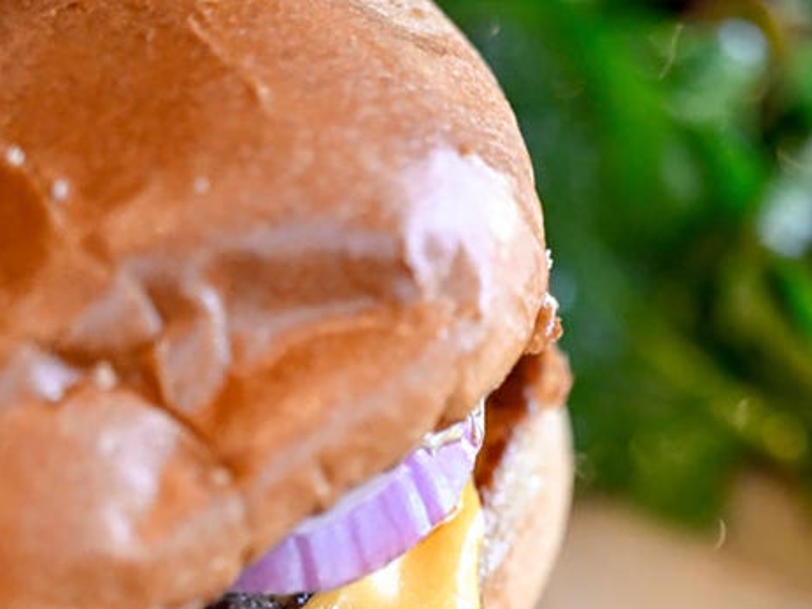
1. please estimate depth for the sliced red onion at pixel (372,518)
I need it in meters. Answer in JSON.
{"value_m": 0.269}
